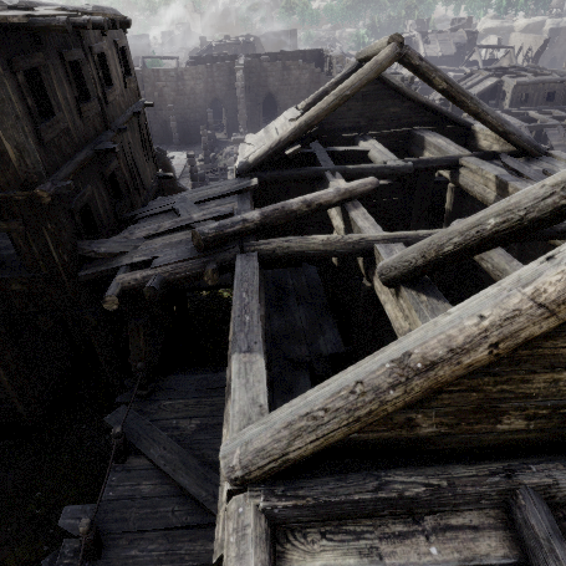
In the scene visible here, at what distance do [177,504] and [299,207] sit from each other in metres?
5.74

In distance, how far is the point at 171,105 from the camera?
3509 cm

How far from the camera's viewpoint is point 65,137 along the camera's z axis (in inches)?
324

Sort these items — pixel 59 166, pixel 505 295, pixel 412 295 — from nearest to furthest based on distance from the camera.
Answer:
pixel 505 295 < pixel 412 295 < pixel 59 166

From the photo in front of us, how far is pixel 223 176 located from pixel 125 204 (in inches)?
779

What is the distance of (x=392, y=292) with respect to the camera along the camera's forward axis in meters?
6.39

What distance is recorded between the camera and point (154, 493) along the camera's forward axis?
6570mm

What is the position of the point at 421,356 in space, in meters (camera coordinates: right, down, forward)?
(0.96, 0.51, 2.88)

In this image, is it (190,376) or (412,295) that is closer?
(412,295)

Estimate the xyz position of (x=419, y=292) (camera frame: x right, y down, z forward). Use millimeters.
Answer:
(1920, 132, 5758)

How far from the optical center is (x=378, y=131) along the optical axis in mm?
15544

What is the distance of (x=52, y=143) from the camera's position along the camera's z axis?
25.2ft

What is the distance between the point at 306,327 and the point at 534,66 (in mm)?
51324

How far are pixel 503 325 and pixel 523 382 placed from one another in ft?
2.50

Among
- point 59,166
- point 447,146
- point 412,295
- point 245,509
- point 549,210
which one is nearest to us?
point 245,509

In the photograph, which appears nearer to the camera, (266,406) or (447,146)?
(266,406)

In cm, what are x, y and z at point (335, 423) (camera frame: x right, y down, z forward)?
(38, 105, 304)

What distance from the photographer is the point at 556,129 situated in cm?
3187

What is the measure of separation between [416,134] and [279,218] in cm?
928

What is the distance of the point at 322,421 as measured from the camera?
3081 mm

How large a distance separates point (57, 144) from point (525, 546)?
9.33 meters

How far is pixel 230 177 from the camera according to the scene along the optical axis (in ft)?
73.4

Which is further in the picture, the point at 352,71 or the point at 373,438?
the point at 352,71
